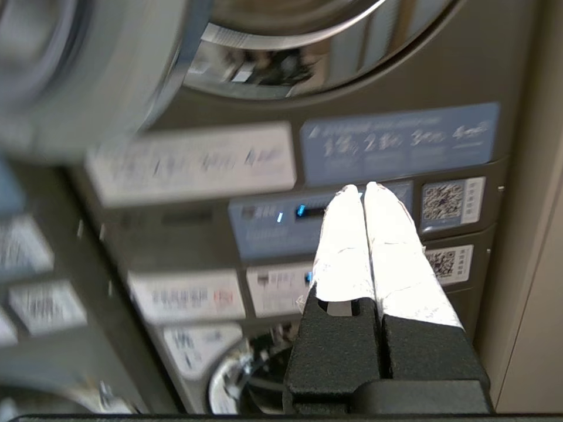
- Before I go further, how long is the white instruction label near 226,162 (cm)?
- 28.7 cm
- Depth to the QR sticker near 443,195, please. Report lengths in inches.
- 23.9 in
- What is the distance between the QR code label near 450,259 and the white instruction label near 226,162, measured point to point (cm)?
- 42.2 cm
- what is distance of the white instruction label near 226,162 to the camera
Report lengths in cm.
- 53.0 cm
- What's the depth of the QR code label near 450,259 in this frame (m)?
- 0.687 m
